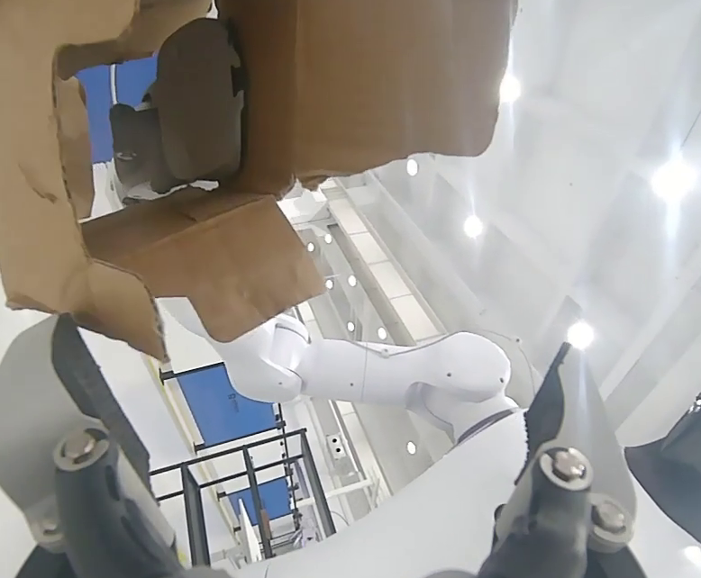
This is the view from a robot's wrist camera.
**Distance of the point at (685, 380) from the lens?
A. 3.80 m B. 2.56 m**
A.

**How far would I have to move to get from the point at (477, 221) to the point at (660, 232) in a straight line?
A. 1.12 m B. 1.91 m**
B.

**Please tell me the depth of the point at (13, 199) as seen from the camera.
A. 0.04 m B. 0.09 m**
B.

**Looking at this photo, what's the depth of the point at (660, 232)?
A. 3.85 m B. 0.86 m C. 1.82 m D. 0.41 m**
A.

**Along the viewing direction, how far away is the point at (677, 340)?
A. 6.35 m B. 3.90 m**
B.

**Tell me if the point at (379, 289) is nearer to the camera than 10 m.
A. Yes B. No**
A.

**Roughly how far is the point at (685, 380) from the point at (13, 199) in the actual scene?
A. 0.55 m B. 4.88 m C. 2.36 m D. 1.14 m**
B.

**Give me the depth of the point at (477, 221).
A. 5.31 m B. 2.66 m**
A.

